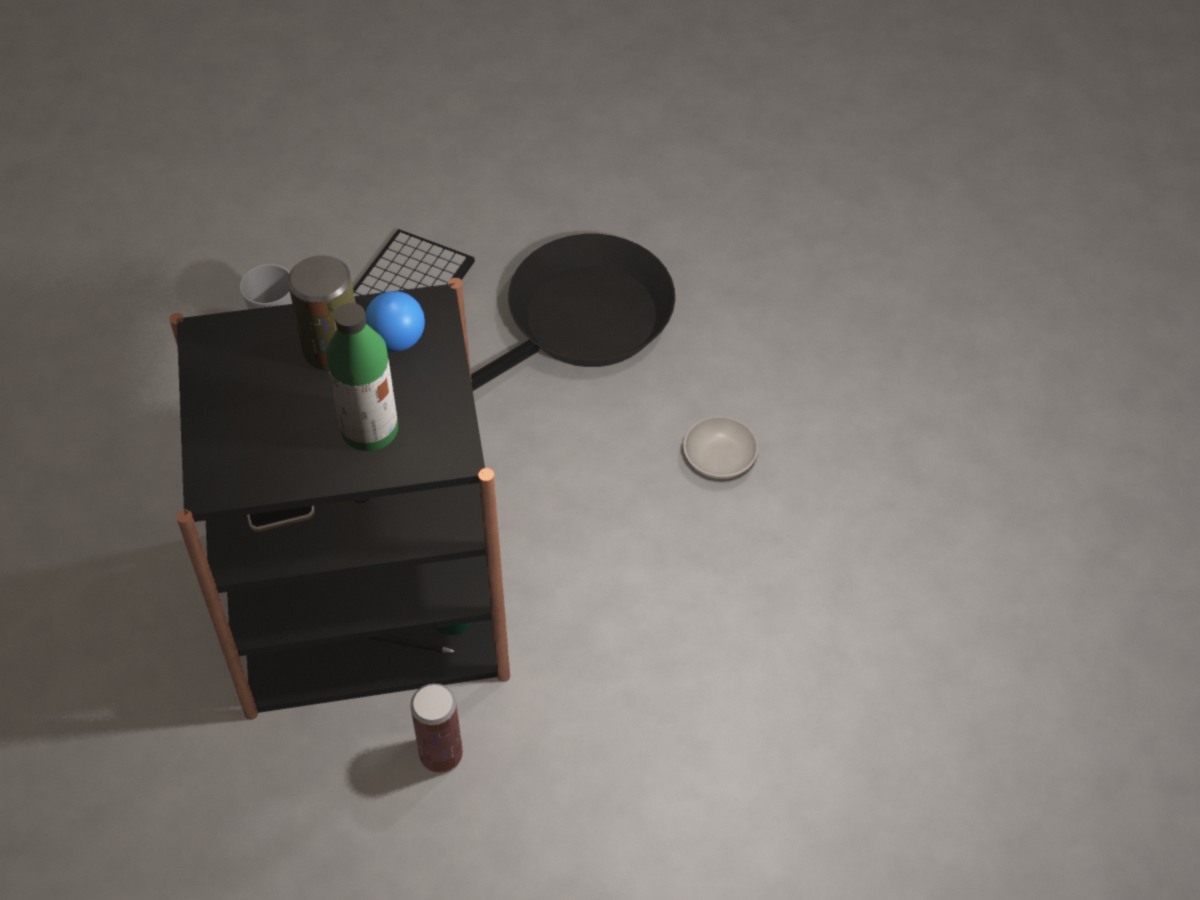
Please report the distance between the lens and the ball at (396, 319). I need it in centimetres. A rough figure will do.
190

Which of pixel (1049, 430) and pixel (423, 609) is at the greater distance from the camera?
pixel (1049, 430)

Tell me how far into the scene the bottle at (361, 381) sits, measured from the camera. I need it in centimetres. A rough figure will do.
177

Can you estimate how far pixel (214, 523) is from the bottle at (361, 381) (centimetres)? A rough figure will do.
32

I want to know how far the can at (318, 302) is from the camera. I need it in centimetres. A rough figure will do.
183

